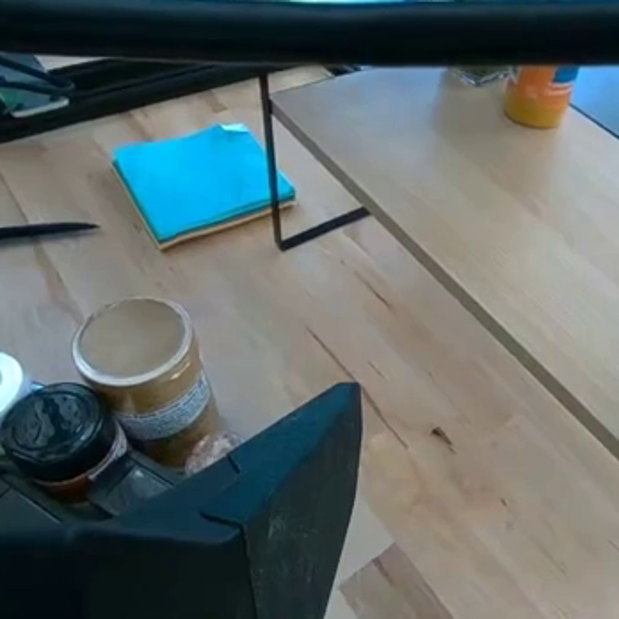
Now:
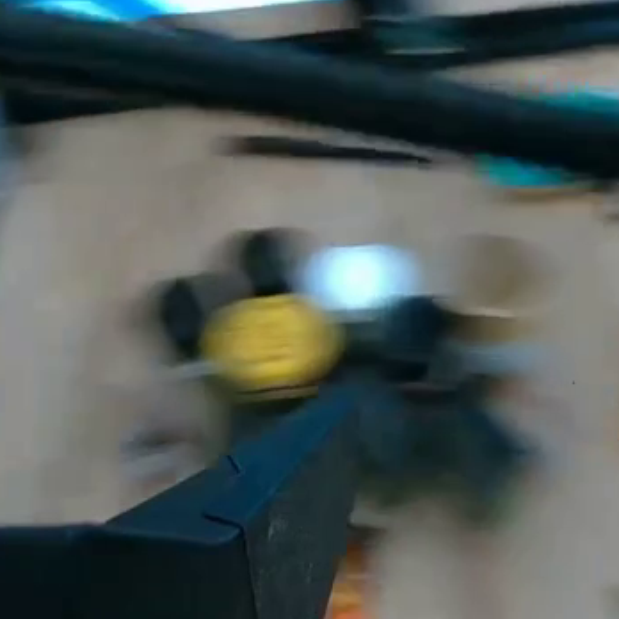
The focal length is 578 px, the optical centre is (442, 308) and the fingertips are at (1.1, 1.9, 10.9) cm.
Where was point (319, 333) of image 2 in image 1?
out of view
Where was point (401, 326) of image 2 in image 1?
[23, 426]
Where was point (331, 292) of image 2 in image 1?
out of view
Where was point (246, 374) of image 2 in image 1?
out of view
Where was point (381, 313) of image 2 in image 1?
[0, 420]
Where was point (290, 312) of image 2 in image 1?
out of view
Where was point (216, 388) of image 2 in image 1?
out of view
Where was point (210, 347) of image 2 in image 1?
out of view
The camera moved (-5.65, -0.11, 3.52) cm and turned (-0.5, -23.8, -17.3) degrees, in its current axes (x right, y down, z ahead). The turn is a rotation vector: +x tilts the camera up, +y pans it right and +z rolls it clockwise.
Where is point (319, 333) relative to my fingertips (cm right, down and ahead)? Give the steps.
Match in image 1: out of view, so can't triangulate
Depth by eye: about 29.2 cm
Right of the camera = (x - centre x) * depth / focal length = (319 - 442) * 29.2 / 578 = -6.2 cm
Down from the camera = (y - centre y) * depth / focal length = (333 - 308) * 29.2 / 578 = 1.3 cm
From the fingertips = (right, down, depth) - fingertips = (-6.2, 1.3, 29.2) - (1.1, 1.9, 10.9) = (-7.3, -0.6, 18.3) cm
Between the fingers? no
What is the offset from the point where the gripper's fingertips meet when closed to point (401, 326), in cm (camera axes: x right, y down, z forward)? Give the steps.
Match in image 1: (23, 426)
Lens distortion: small
With the camera's turn undone = (23, 426) rotated by (0.5, 23.8, 17.3) degrees = (304, 326)
Parallax in x = 304 - 401 = -97 px
Pixels from centre = 304 - 442 = -138 px
Depth = (focal length * move right - pixels from centre * move ahead) / parallax = (578 * (-5.65) - (-138) * 3.52) / (-97) = (-3265.7 - (-485.76)) / (-97) = -2779.94 / (-97) = 28.7 cm
Right of the camera = (x - centre x) * depth / focal length = (401 - 442) * 28.7 / 578 = -2.0 cm
Down from the camera = (y - centre y) * depth / focal length = (326 - 308) * 28.7 / 578 = 0.9 cm
From the fingertips = (right, down, depth) - fingertips = (-2.0, 0.9, 28.7) - (1.1, 1.9, 10.9) = (-3.1, -1.0, 17.8) cm
Between the fingers? no
